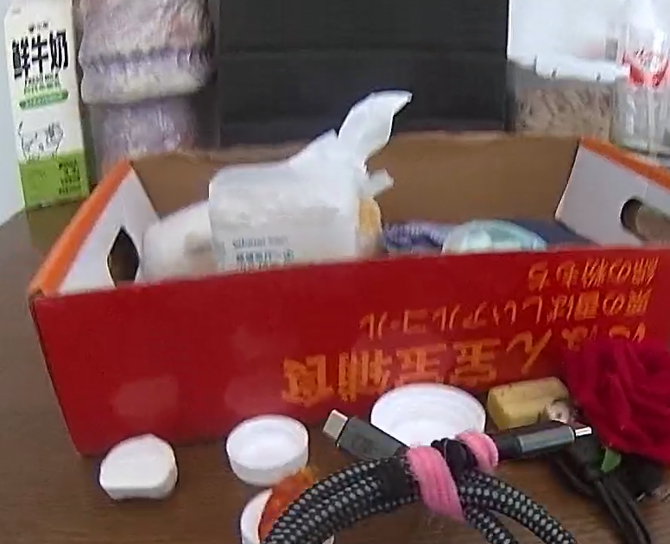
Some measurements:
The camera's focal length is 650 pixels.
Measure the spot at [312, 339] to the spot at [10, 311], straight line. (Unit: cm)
25.7 centimetres
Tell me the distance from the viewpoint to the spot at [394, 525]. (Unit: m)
0.197 metres
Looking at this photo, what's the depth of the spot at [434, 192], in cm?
45.9 centimetres
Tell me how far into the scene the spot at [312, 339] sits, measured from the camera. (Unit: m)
0.232 metres
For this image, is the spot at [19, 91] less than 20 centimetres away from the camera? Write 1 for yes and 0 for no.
0
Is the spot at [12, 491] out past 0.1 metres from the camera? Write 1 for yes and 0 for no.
1
